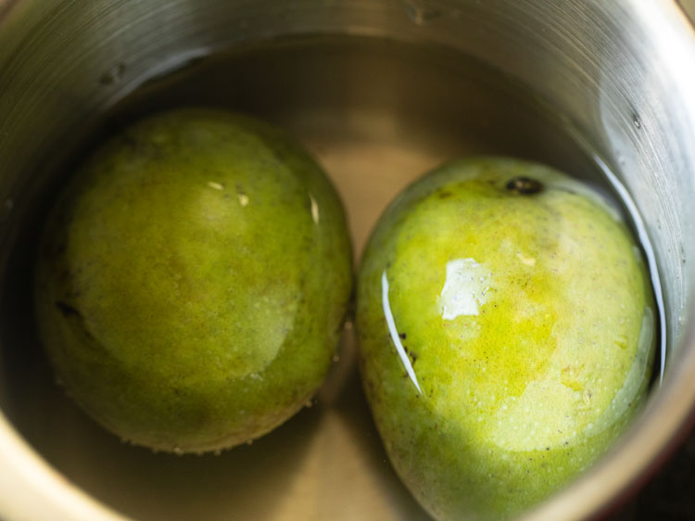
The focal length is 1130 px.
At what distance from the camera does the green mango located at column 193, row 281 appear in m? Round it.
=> About 0.27 m.
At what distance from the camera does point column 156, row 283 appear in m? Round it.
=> About 0.26 m.
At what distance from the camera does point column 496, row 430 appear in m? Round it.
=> About 0.25 m.
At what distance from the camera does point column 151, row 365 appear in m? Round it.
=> About 0.27 m.
